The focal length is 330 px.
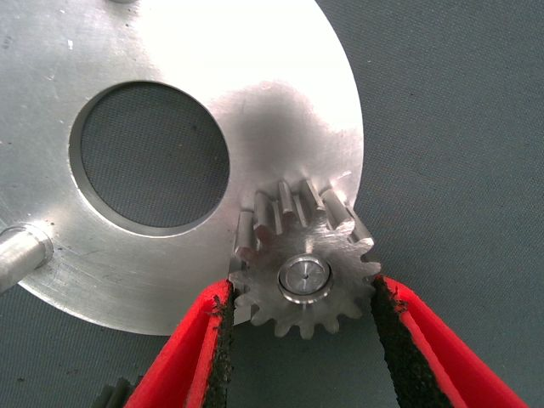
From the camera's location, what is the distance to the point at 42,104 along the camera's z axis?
0.297 ft

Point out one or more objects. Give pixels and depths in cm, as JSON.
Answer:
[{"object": "disc", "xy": [256, 103], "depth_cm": 9.5}, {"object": "carrier pin", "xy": [305, 280], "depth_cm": 8.7}]

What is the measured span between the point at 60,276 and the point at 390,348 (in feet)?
0.349

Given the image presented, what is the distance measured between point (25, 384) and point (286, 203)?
0.148m

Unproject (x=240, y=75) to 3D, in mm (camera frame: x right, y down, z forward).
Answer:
(-9, -38, 92)

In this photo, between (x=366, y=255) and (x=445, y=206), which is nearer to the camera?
(x=366, y=255)

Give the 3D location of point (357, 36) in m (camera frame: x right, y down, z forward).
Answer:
(0.025, -0.051, 0.096)

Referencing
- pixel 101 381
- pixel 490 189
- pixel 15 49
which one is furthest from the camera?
pixel 101 381

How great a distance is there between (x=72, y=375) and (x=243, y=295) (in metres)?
0.110

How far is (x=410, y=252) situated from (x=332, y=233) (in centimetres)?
5.8

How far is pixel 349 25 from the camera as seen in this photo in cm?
9.5

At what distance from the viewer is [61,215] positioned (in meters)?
0.103

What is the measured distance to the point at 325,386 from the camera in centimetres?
15.2

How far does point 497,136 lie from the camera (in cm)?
11.0

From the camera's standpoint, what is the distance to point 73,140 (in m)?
0.097

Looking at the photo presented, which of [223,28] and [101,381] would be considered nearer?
[223,28]

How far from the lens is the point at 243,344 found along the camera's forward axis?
0.458ft

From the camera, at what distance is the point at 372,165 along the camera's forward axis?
11.2 cm
